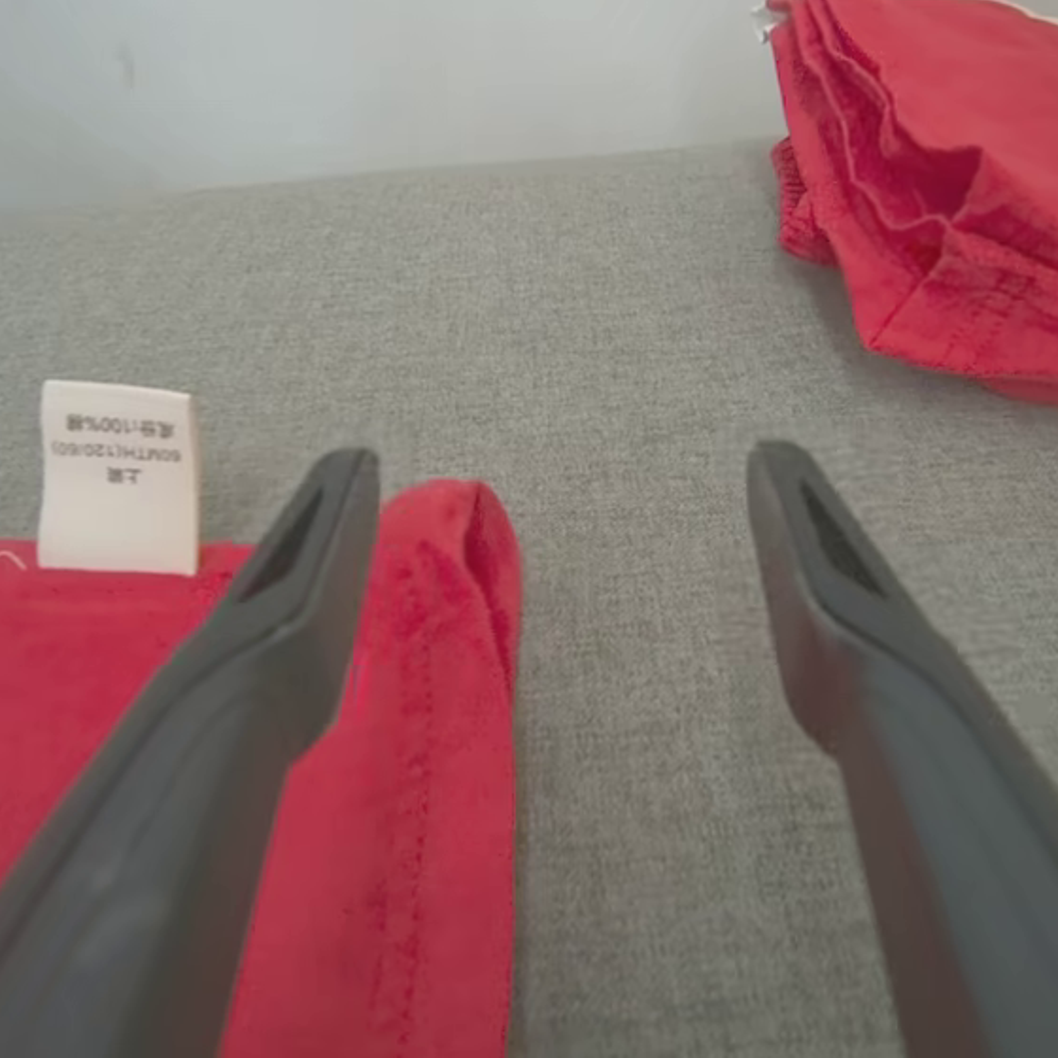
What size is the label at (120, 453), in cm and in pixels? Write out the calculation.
Real span ~ 3.2 cm
Edges: (117, 570), (122, 386)
Span in the image = sqrt((122 - 117)**2 + (570 - 386)**2) = 184 px
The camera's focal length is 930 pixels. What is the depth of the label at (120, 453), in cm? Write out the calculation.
Depth = focal length * real span / span in the image = 930 * 3.2 / 184 = 16.2 cm
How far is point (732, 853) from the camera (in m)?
0.13
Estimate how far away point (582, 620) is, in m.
0.16
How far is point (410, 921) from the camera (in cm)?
12.1
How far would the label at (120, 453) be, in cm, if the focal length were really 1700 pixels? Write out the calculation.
Depth = focal length * real span / span in the image = 1700 * 3.2 / 184 = 29.6 cm
